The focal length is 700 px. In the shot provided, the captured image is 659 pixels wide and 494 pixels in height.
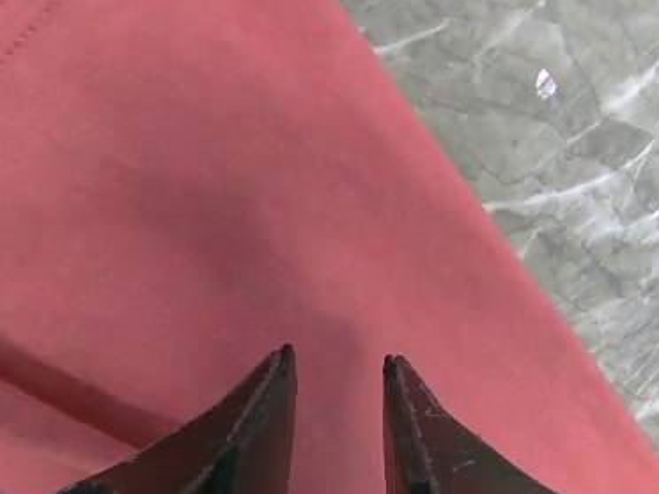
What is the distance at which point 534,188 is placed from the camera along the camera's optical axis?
0.623 ft

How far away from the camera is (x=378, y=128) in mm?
170

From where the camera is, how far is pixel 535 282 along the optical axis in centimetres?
19.8

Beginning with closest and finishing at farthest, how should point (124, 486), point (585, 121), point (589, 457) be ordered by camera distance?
1. point (124, 486)
2. point (585, 121)
3. point (589, 457)

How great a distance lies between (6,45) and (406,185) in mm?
93

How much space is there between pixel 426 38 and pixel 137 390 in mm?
109

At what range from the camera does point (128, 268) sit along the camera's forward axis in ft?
0.520

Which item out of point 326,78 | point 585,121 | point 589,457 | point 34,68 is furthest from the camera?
point 589,457

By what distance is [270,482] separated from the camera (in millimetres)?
112

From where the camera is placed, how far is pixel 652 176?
203mm

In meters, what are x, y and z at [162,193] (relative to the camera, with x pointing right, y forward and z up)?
(-0.037, 0.157, 0.012)

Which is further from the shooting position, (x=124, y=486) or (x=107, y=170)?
(x=107, y=170)

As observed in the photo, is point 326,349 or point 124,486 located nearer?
point 124,486

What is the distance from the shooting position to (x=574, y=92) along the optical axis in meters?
0.187

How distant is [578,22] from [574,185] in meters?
0.044

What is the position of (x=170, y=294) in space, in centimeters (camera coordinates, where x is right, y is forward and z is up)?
(-3.7, 16.3, -1.1)

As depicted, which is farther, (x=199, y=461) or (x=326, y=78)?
(x=326, y=78)

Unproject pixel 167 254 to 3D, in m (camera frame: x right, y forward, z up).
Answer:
(-0.037, 0.161, -0.002)

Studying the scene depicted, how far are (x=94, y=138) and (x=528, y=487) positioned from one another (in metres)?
0.113

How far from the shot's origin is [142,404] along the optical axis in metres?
0.167

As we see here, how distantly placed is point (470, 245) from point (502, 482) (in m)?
0.113

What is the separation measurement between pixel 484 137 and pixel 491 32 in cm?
2.6

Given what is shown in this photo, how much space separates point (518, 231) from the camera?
0.630ft
